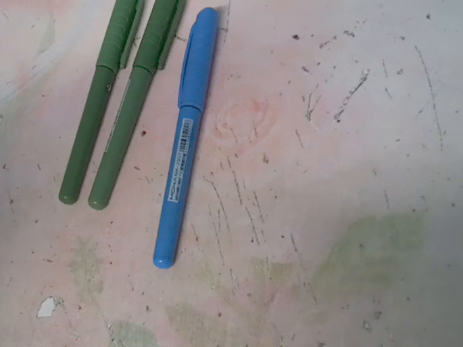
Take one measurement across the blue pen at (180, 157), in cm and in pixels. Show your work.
True size: about 13.9 cm
Edge pixels: (161, 267), (207, 8)
Size in pixels = sqrt((207 - 161)^2 + (267 - 8)^2) = 263 px
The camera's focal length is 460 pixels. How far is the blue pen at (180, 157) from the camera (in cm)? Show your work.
Distance from the camera = focal length * true size / size in pixels = 460 * 13.9 / 263 = 24.3 cm
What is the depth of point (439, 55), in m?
0.209
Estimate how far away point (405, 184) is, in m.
0.198
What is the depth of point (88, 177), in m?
0.270
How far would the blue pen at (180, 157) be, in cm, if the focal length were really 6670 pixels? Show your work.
Distance from the camera = focal length * true size / size in pixels = 6670 * 13.9 / 263 = 352.5 cm
